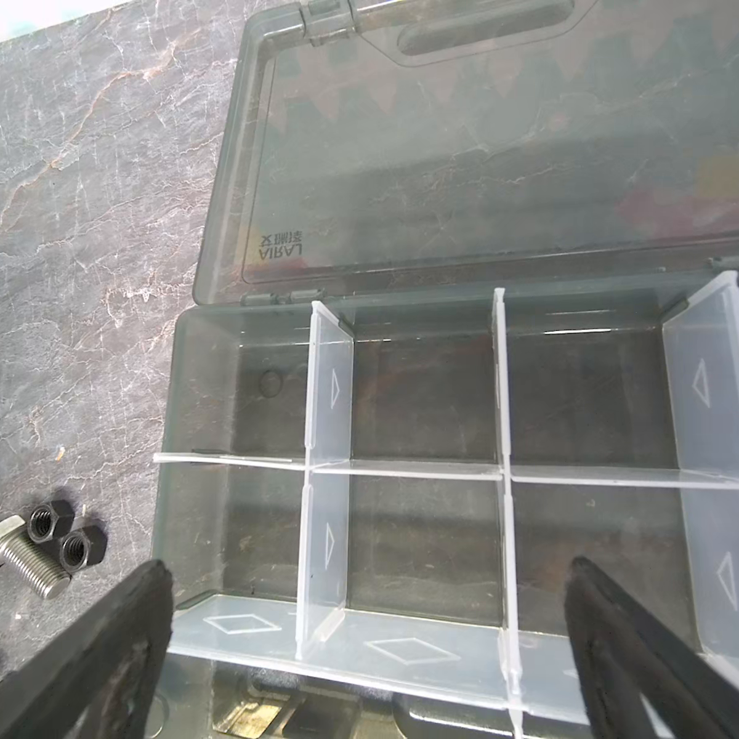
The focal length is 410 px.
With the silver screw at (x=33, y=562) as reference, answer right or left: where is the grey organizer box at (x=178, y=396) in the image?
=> right
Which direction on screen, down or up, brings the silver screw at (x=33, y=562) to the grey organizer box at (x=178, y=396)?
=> up
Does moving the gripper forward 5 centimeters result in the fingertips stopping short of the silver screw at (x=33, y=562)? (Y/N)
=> Y
